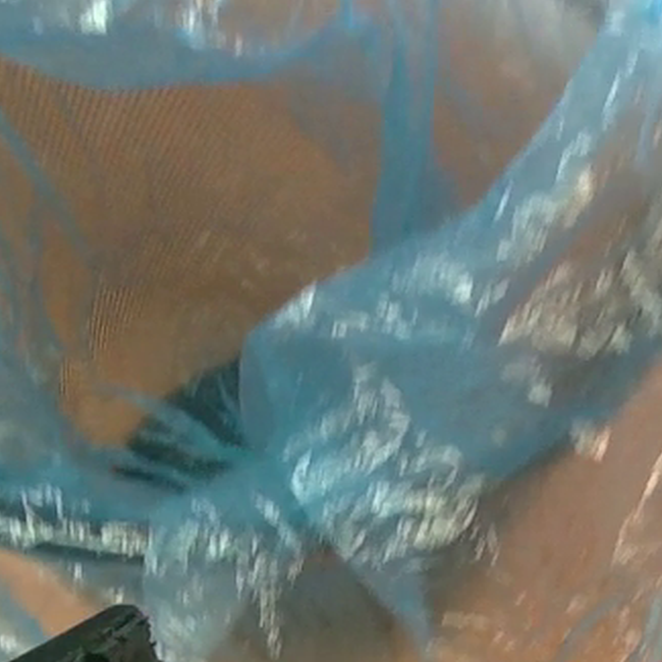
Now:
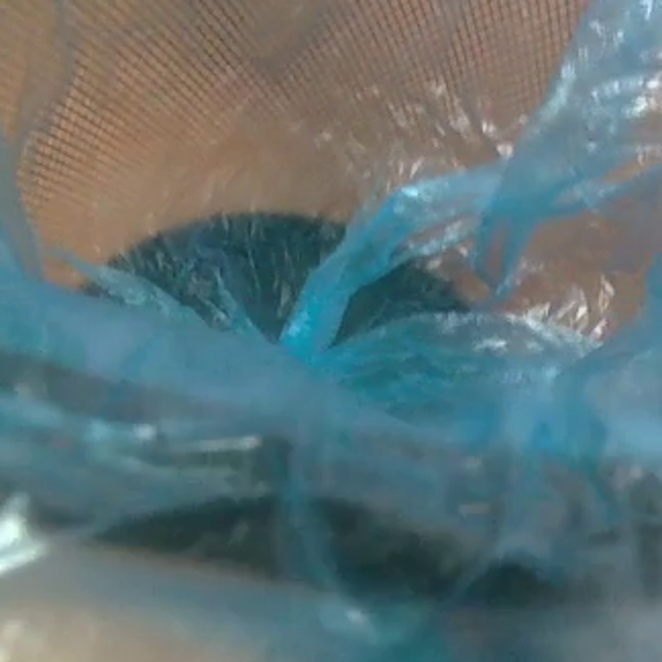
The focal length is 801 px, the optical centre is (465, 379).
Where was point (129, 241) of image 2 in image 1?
[123, 438]
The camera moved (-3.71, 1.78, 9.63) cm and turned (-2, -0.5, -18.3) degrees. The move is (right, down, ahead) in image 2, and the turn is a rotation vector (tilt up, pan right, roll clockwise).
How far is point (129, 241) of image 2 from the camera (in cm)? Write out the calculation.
In image 1: (123, 438)
Lens distortion: small
Corrected for the turn = (123, 438) rotated by (2, 0.5, 18.3) degrees = (134, 301)
Shift in y = 301 - 241 = 60 px
Pixels from centre = 301 - 379 = -78 px
Depth = (focal length · move down - pixels from centre · move ahead) / shift = (801 · 1.78 - (-78) · 9.63) / 60 = (1425.78 - (-751.14)) / 60 = 2176.92 / 60 = 36.3 cm
